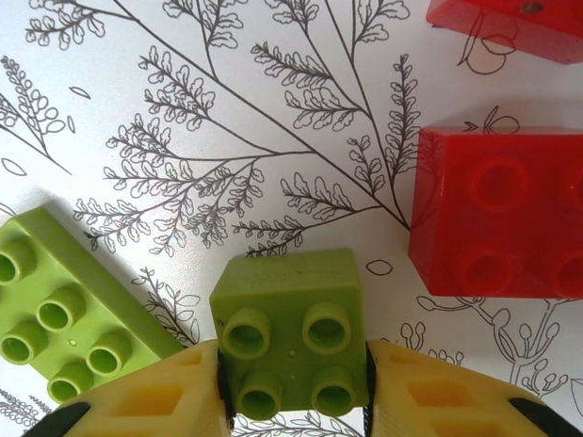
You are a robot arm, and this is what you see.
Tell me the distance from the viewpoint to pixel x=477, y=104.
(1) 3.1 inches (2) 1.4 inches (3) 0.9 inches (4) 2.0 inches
(1)
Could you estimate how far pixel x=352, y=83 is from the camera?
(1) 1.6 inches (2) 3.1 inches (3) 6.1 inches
(2)
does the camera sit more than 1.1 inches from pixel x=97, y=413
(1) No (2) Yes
(2)
